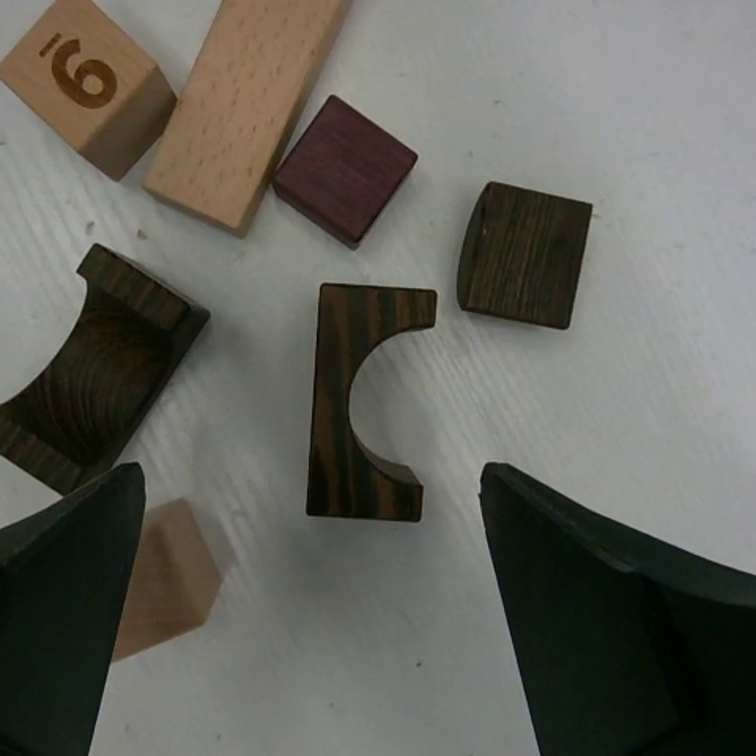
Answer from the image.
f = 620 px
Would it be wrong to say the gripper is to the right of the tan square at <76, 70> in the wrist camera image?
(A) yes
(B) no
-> (B)
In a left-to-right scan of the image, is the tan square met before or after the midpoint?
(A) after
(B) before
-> (B)
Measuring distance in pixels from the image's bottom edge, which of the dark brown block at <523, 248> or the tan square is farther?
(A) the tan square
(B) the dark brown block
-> (A)
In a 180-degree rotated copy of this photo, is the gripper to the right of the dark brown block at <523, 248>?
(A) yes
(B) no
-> (A)
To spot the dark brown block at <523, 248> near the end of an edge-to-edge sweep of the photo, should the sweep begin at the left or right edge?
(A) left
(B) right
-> (A)
